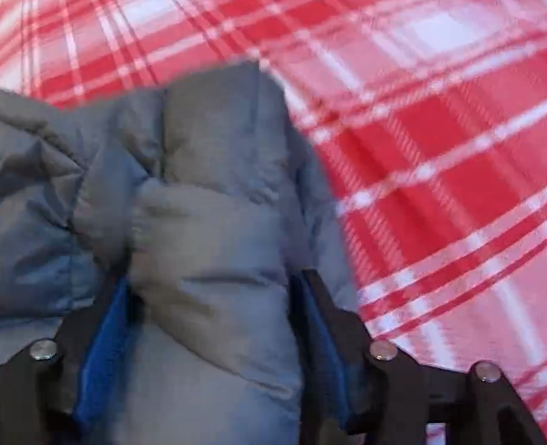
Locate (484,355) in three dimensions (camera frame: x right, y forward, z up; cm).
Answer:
(9.1, 13.3, -5.7)

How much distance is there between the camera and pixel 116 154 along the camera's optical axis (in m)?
0.118

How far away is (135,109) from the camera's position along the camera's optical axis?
0.427 feet

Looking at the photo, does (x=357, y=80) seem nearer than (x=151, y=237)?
No

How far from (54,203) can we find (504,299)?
0.608 ft

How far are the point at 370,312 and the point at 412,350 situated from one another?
0.98 inches

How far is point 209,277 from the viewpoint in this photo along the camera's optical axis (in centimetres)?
9.9

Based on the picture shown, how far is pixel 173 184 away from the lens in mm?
117

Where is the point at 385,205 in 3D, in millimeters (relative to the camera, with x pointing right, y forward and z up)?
(53, 170, 7)

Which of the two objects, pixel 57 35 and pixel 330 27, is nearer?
pixel 330 27

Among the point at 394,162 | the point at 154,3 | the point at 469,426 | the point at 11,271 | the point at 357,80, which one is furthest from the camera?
the point at 154,3

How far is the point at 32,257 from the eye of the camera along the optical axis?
0.342 feet

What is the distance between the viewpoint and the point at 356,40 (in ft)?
0.730

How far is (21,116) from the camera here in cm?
10.8

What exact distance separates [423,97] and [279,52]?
0.099 metres

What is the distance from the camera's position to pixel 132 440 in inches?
3.13

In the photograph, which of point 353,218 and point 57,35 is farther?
point 57,35

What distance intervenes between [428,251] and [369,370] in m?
0.093

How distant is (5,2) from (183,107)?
1.855 feet

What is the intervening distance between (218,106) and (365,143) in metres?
0.089

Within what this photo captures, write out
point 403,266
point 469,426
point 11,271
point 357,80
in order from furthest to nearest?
point 357,80 > point 403,266 > point 11,271 > point 469,426

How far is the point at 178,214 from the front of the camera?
10.9 centimetres

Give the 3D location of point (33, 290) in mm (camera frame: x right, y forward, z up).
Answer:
(-79, 105, -25)
